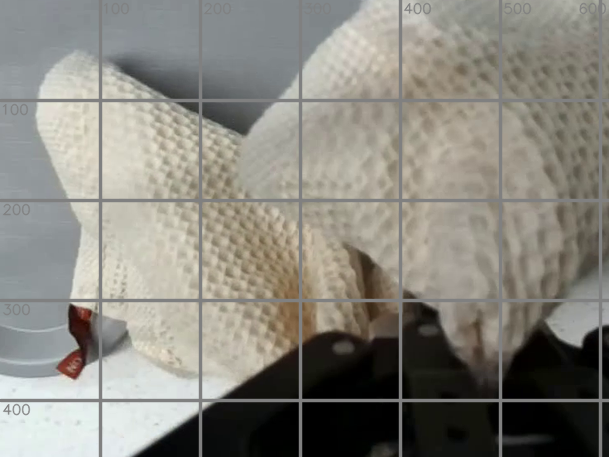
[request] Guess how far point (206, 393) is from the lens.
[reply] 0.353 meters.
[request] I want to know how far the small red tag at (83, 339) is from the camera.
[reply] 0.323 meters.
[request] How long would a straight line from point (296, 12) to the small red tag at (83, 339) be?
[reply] 0.198 meters.
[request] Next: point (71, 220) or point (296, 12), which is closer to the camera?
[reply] Point (296, 12).
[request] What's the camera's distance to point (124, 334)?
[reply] 0.334 meters.
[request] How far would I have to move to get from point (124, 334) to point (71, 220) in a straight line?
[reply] 0.072 meters.
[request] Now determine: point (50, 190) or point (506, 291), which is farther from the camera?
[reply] Point (50, 190).
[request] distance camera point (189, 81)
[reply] 0.273 meters.
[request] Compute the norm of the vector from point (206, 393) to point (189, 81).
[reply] 0.181 meters.
